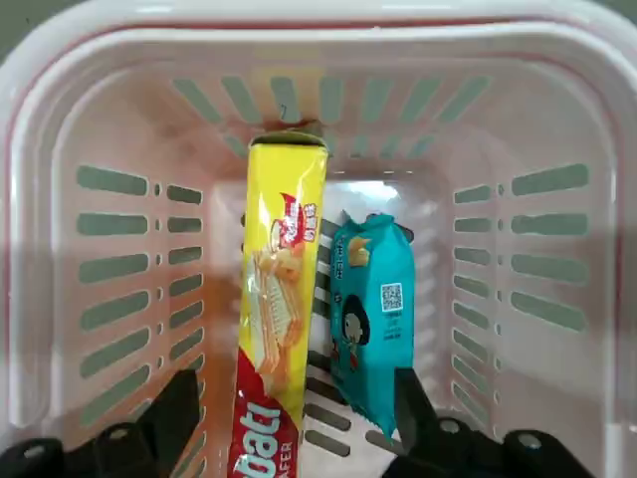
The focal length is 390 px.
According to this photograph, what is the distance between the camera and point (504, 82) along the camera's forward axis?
0.125m

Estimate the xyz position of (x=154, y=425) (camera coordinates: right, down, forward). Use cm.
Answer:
(-4.6, 5.2, 10.7)

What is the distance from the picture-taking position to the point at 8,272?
10.6 centimetres

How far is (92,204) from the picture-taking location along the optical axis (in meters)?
0.135

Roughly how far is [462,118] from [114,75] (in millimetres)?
129

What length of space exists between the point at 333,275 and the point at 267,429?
0.102 metres

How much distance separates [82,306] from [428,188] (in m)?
0.200

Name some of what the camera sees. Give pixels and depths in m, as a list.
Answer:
- long yellow-orange snack [284, 290]: 0.159 m
- pink basket [298, 25]: 0.103 m

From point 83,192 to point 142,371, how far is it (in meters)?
0.084

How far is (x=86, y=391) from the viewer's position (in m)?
0.133

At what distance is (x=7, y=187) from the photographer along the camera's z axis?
0.346ft

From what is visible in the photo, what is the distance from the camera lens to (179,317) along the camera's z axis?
0.678 ft

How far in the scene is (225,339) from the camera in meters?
0.256

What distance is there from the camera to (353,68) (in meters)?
0.118

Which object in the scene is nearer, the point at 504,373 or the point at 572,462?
the point at 572,462

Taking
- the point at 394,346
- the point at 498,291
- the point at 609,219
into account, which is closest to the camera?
the point at 609,219

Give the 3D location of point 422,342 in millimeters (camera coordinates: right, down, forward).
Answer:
(68, 68, 257)

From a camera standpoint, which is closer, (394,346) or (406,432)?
(406,432)
